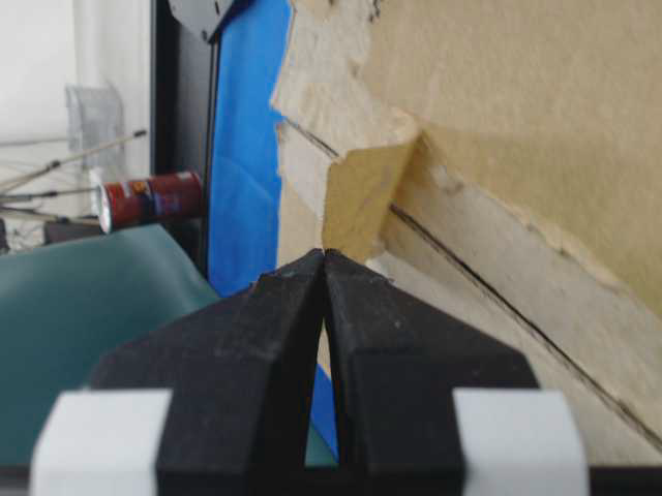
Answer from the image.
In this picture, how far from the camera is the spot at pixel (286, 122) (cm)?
26.0
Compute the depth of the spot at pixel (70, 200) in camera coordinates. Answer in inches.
108.7
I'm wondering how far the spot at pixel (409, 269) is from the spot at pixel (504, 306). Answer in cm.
4.1
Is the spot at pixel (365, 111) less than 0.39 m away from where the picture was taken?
yes
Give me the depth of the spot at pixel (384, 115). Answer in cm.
20.0
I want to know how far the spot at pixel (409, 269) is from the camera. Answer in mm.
201
